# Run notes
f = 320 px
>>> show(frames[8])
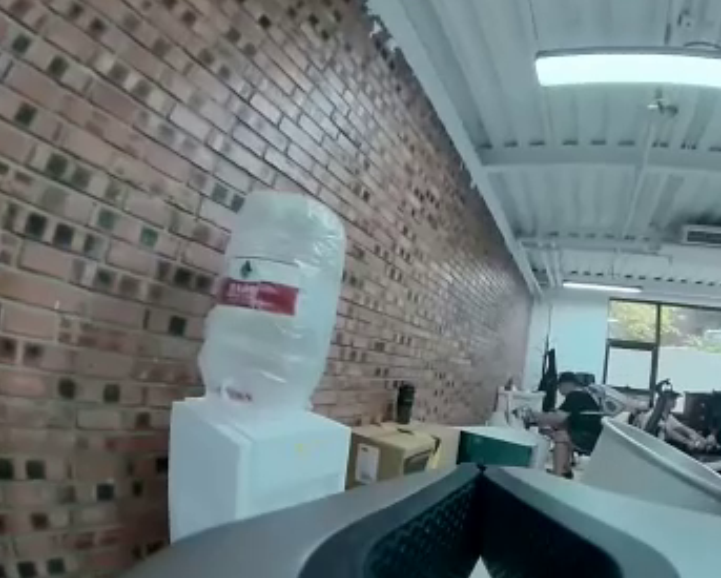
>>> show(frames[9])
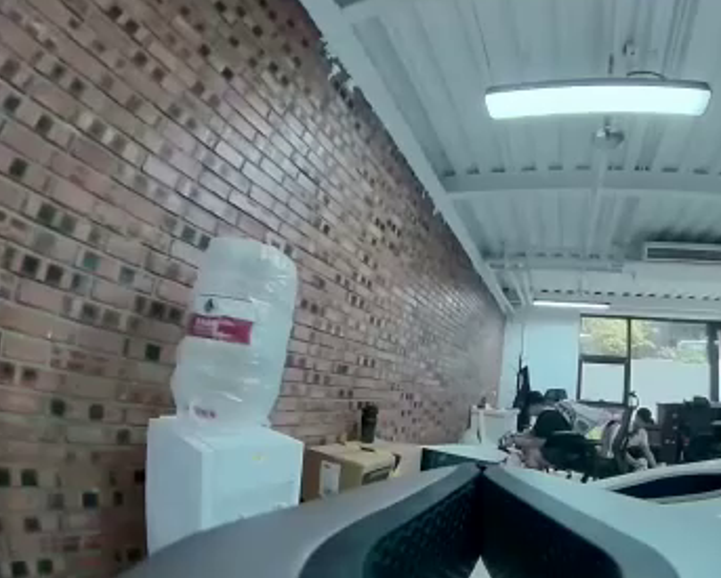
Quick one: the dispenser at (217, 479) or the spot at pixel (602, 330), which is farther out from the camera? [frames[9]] The spot at pixel (602, 330).
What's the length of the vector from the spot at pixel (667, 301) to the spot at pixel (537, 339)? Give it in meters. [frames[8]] 2.13 m.
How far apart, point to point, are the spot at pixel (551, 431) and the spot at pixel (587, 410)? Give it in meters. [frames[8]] 0.38 m.
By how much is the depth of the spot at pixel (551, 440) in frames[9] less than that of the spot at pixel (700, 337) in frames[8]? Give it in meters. 0.67 m.
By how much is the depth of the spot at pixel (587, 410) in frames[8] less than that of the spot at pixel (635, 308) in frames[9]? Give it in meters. 1.54 m.
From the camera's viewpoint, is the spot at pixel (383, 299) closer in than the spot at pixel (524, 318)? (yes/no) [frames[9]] Yes.
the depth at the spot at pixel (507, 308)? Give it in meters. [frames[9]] 4.43 m.
